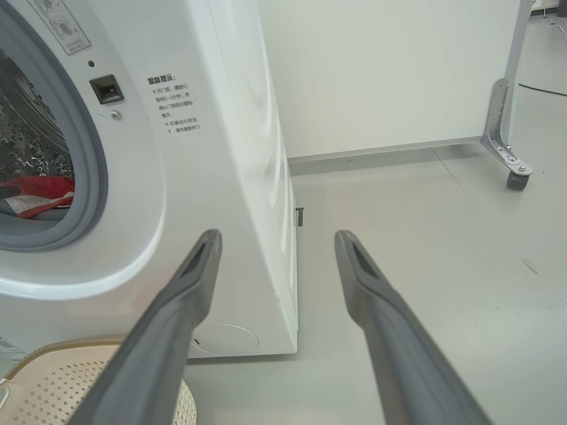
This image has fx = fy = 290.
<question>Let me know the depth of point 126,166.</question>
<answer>27.6 centimetres</answer>
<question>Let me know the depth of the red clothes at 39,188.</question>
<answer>41.3 centimetres</answer>
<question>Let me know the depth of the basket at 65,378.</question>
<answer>41.5 centimetres</answer>
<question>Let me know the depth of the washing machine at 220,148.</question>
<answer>24.8 centimetres</answer>
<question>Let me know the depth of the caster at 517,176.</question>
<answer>69.9 centimetres</answer>
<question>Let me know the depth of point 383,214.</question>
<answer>73.6 centimetres</answer>
